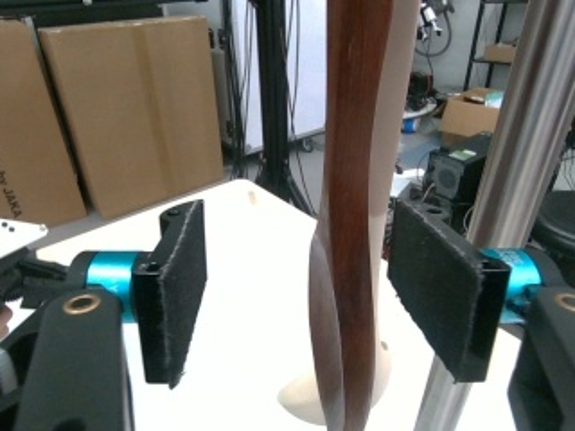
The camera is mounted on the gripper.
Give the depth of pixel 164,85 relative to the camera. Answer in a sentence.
It's about 1904mm away.

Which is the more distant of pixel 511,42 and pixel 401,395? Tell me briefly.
Pixel 511,42, by depth.

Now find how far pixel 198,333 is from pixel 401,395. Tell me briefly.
About 234mm.

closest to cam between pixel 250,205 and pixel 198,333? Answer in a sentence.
I'd say pixel 198,333.

